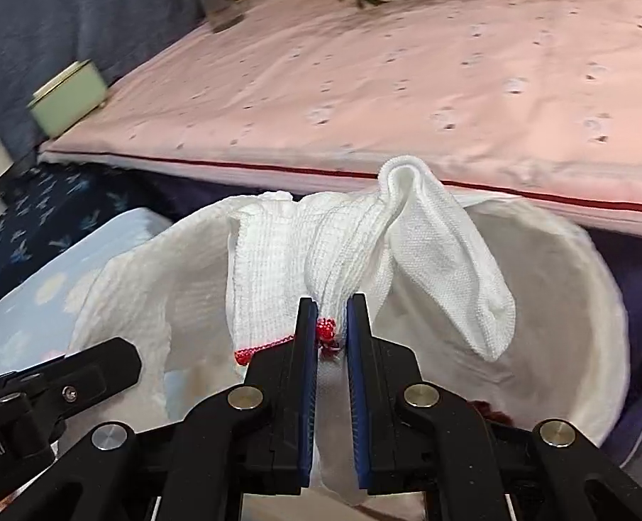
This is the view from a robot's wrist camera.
Input: distance camera the point at <23, 36>
(A) 81.6 cm
(B) 45.3 cm
(C) 25.1 cm
Output: (A) 81.6 cm
Input: How far is the point at <284, 407> from me, looking through this camera?
(A) 4.6 cm
(B) 8.3 cm
(C) 26.7 cm
(D) 14.9 cm
Output: (B) 8.3 cm
Input: I need to know: is the point at <290, 444> nearer the camera than the point at <412, 311> is?
(A) No
(B) Yes
Output: (B) Yes
Input: What is the depth value of the point at <505, 200>?
(A) 10.4 cm
(B) 26.0 cm
(C) 16.5 cm
Output: (B) 26.0 cm
Input: What distance separates the point at <301, 305> from the camera?
(A) 19.6 cm
(B) 11.6 cm
Output: (B) 11.6 cm
Input: Give me the depth of the point at <401, 92>.
(A) 63.0 cm
(B) 38.8 cm
Output: (B) 38.8 cm
Input: Between the point at <301, 305> and the point at <412, 311>, how far is it?
(A) 4.0 cm
(B) 42.1 cm
(C) 8.7 cm
(D) 19.2 cm
Output: (A) 4.0 cm
Input: How much distance lies between the point at <505, 200> and the point at <401, 92>, point to point?
(A) 18.1 cm
(B) 10.8 cm
Output: (A) 18.1 cm
